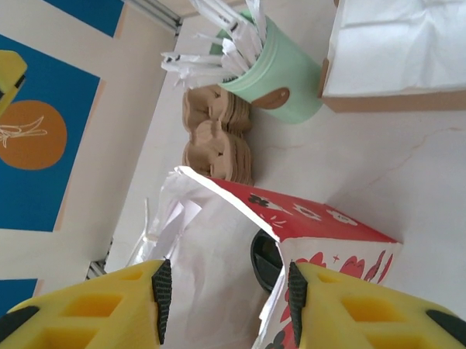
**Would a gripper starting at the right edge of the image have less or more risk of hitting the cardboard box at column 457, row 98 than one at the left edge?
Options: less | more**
more

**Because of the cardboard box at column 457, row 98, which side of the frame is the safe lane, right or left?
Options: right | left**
left

